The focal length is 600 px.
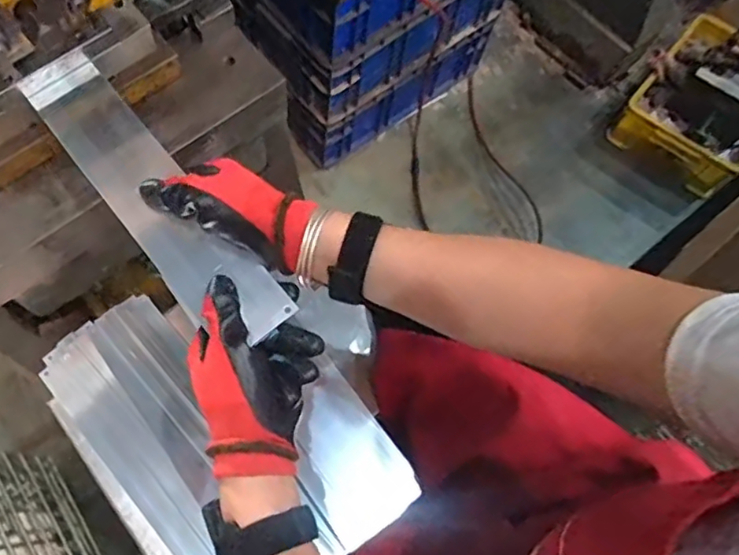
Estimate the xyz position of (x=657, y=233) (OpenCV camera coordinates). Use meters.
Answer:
(0.600, -0.097, 1.347)

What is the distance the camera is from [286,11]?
0.978 metres

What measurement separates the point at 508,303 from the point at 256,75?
1.095 ft

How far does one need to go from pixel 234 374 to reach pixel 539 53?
1.315 meters

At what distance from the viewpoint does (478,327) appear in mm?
407

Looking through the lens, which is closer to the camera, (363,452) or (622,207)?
(363,452)

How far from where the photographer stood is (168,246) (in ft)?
1.415

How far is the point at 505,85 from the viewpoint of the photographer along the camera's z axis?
1.428 meters

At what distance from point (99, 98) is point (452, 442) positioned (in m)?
0.424

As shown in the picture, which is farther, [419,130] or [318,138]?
[419,130]

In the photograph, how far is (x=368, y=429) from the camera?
0.572m

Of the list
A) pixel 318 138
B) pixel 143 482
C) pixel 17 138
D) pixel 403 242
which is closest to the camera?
pixel 403 242

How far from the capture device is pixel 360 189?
51.18 inches

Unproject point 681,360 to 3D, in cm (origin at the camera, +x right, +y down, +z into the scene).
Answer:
(15.4, 4.1, 32.2)

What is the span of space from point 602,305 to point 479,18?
104.3 cm

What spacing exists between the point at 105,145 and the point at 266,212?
160mm

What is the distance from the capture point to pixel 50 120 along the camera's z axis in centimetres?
45.2

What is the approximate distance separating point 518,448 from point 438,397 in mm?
79

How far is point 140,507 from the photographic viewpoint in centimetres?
55.8

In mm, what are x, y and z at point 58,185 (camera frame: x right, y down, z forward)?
(-278, -82, 499)

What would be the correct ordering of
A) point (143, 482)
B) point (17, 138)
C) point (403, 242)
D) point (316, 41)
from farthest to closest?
point (316, 41) → point (143, 482) → point (17, 138) → point (403, 242)

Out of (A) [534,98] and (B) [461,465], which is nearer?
(B) [461,465]

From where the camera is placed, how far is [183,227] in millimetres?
438
